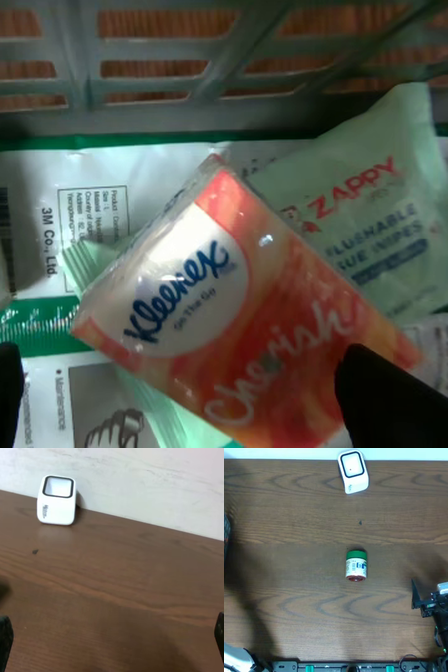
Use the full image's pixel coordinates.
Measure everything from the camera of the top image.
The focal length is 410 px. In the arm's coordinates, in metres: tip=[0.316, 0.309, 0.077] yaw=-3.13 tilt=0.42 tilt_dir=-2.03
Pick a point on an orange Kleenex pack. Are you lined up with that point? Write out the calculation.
Orange Kleenex pack: pixel (238, 311)
Going straight down, the gripper lands at: (173, 367)
Offset right in the picture ≈ 0.013 m
Offset up in the picture ≈ 0.015 m
Picture right, in the arm's axes = (cos(yaw), sin(yaw)) = (cos(-3.13), sin(-3.13)) = (-1.000, -0.012)
Picture up, in the arm's axes = (-sin(yaw), cos(yaw)) = (0.012, -1.000)
Move = offset right × picture right + offset up × picture up = 0.013 × (-1.000, -0.012) + 0.015 × (0.012, -1.000) = (-0.013, -0.015) m
New position = tip + move = (0.316, 0.309) + (-0.013, -0.015) = (0.303, 0.294) m
Length of the move = √((-0.013)² + (-0.015)²) = 0.01985 m
Lined up (within 0.02 m)? 0.01985 < 0.02, so yes
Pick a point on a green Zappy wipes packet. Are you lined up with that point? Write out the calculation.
Green Zappy wipes packet: pixel (367, 213)
Going straight down, the gripper lands at: (173, 367)
Offset right in the picture ≈ 0.066 m
Offset up in the picture ≈ 0.035 m
Picture right, in the arm's axes = (cos(yaw), sin(yaw)) = (cos(-3.13), sin(-3.13)) = (-1.000, -0.012)
Picture up, in the arm's axes = (-sin(yaw), cos(yaw)) = (0.012, -1.000)
Move = offset right × picture right + offset up × picture up = 0.066 × (-1.000, -0.012) + 0.035 × (0.012, -1.000) = (-0.066, -0.036) m
New position = tip + move = (0.316, 0.309) + (-0.066, -0.036) = (0.250, 0.273) m
Length of the move = √((-0.066)² + (-0.036)²) = 0.075 m
Lined up (within 0.02 m)? 0.075 ≥ 0.02, so no
